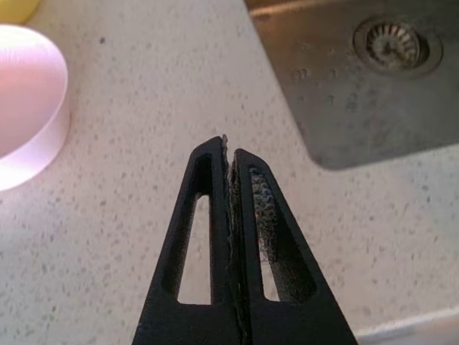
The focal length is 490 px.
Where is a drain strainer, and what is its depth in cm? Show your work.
Position in the image: (392, 48)
Opposite edges: (354, 36), (440, 61)
Apparent size = √((440 − 354)² + (61 − 36)²) = 90 px
True size ≈ 11.2 cm
Depth = focal length × true size / apparent size = 490 × 11.2 / 90 = 61.0 cm
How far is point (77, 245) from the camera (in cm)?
31.0
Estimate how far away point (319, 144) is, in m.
0.57
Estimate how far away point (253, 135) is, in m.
0.34
